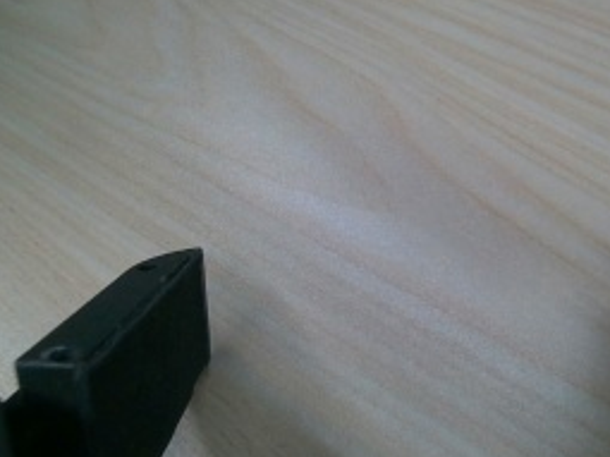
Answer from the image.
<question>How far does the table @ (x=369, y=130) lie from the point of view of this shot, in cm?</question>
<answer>The camera is 13 centimetres from the table @ (x=369, y=130).</answer>
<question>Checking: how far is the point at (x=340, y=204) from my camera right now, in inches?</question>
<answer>Maybe 5 inches.</answer>
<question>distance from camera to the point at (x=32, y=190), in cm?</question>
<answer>The depth is 13 centimetres.</answer>
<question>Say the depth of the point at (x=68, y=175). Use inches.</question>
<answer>Somewhere near 5 inches.</answer>
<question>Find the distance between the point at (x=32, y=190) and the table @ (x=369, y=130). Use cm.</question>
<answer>My estimate is 8 centimetres.</answer>
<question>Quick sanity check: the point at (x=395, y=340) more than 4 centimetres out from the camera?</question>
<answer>yes</answer>
